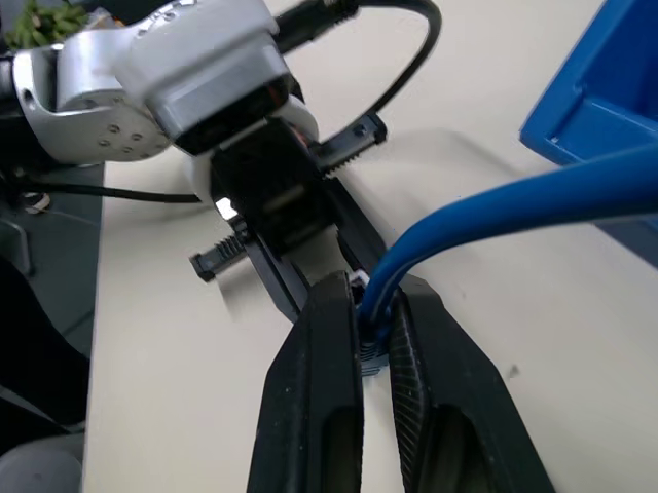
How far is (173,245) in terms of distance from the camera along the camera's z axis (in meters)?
0.240

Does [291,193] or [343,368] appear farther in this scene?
[291,193]

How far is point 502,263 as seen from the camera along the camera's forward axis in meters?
0.175

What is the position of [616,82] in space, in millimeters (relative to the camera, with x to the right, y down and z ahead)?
(114, -65, 158)

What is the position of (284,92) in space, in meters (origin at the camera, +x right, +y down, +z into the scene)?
(-0.012, -0.046, 0.122)

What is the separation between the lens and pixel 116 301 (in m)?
0.226

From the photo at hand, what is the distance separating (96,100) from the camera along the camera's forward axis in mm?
191

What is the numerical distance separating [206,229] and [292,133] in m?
0.105

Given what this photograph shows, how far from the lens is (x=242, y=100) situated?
0.358 ft

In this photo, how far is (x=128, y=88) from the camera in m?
0.116

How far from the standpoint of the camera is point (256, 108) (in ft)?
0.395

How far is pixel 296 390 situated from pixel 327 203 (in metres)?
0.115

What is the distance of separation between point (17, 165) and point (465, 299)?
9.08 inches

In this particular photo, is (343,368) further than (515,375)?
No

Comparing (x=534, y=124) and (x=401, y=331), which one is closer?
(x=401, y=331)

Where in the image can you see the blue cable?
(492, 211)

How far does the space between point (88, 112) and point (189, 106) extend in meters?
0.121

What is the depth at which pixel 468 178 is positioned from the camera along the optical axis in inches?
8.32
